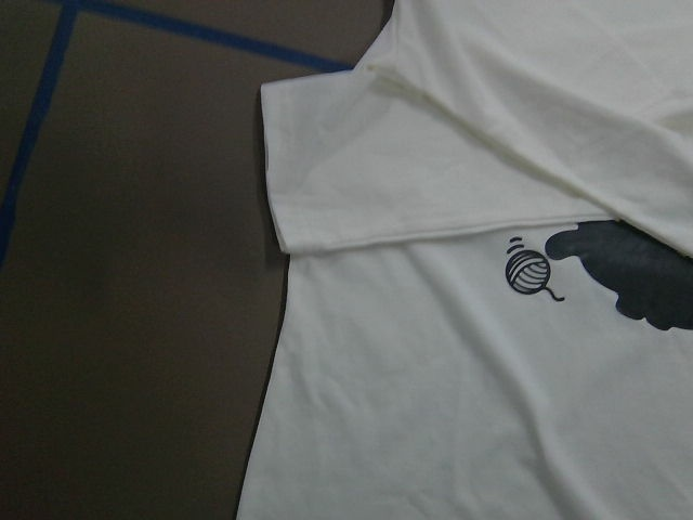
(1) What depth would a depth sensor at the camera report for the surface at (390,222)?
a. 32.3 cm b. 15.3 cm
Solution: a. 32.3 cm
(2) How do the surface at (147,480) and the surface at (547,283) compare, which is closer to the camera?
a. the surface at (547,283) b. the surface at (147,480)
Solution: b. the surface at (147,480)
(3) Which is farther out, the surface at (603,53) or the surface at (138,429)?
a. the surface at (603,53) b. the surface at (138,429)
Solution: a. the surface at (603,53)
(4) Depth to the surface at (283,420), please.
a. 30.0 cm b. 15.2 cm c. 7.7 cm
Solution: a. 30.0 cm
(5) How far from the camera would you say the surface at (493,186) is?
a. 50.5 cm b. 33.8 cm
Solution: b. 33.8 cm
(6) Can you estimate how far the surface at (493,186) is from the surface at (147,480)?
a. 27.8 cm b. 16.2 cm
Solution: a. 27.8 cm
